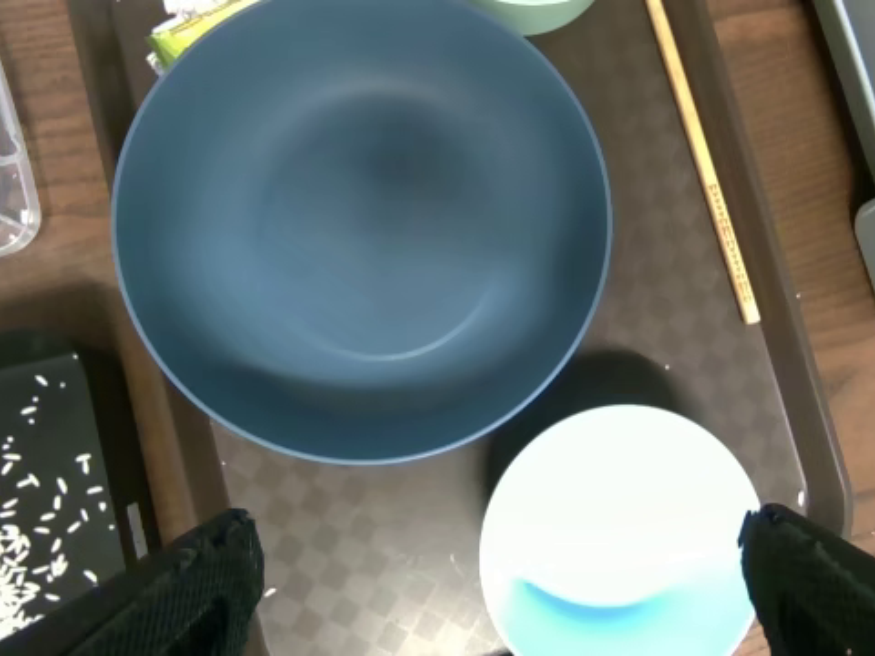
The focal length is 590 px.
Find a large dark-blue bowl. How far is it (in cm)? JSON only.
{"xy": [360, 230], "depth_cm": 28.5}
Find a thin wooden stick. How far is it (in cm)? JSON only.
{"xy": [700, 155], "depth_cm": 30.0}
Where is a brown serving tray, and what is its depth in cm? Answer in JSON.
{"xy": [642, 274], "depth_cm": 29.7}
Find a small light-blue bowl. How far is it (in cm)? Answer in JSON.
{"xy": [620, 529], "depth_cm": 28.3}
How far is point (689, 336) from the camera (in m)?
0.297
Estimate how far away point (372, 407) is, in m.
0.271
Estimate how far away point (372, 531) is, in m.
0.276
